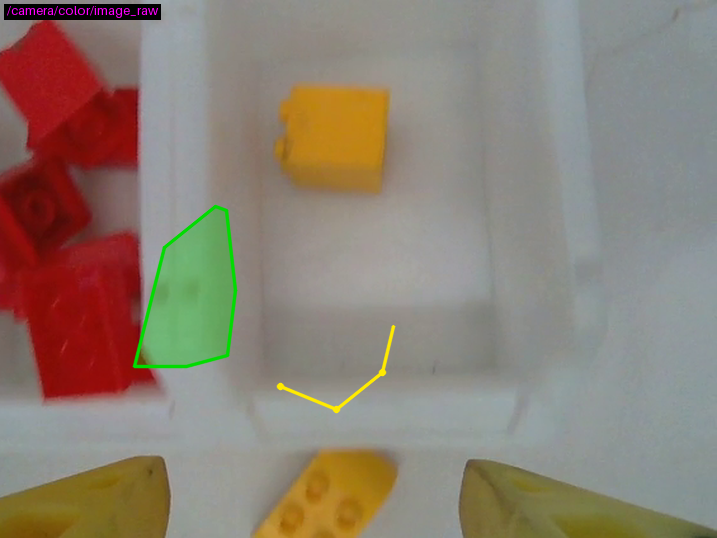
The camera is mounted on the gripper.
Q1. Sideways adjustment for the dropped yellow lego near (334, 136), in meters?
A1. right 0.007

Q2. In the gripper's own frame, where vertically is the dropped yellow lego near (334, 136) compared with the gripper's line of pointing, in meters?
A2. up 0.044

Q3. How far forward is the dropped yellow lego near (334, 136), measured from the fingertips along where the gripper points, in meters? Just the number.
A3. 0.129

